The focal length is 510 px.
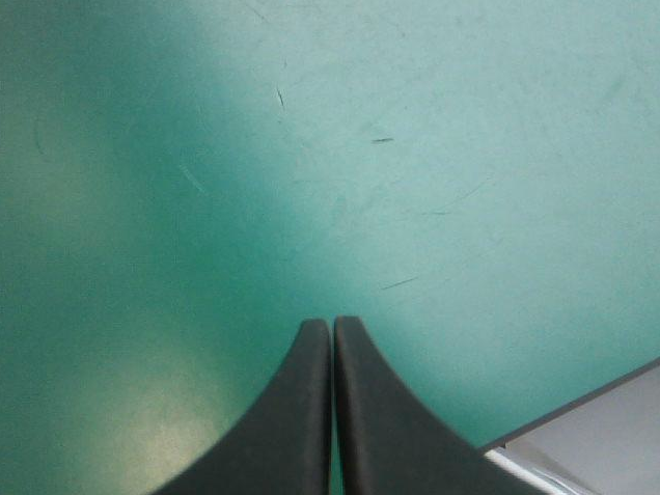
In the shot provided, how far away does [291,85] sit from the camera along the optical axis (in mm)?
230

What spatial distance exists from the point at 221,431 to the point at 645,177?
0.660 feet

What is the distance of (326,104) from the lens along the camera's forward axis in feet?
0.748

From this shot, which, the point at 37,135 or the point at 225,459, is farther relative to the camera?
the point at 37,135

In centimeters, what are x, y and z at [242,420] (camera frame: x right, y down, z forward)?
(-1.3, 2.6, 7.9)

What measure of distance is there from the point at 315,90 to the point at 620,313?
156mm

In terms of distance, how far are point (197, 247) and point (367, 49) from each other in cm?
11.7

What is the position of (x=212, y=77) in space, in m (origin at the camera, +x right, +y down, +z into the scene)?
(-0.054, -0.079, 0.233)

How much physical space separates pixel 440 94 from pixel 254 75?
85 mm

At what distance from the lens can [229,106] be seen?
0.230 metres

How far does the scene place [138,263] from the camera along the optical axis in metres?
0.222

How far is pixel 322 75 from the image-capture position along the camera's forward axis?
0.230m

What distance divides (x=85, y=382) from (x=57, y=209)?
7.6cm

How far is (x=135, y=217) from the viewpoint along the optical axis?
0.225 meters

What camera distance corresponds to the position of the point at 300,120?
0.227 m

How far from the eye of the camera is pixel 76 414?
214 mm

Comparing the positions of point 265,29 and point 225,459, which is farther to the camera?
point 265,29

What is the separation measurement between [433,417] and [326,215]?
0.486ft

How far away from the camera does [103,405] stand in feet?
0.701

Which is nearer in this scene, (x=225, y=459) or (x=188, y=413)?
(x=225, y=459)

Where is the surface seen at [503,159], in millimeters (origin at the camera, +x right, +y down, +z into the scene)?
(74, -38, 219)
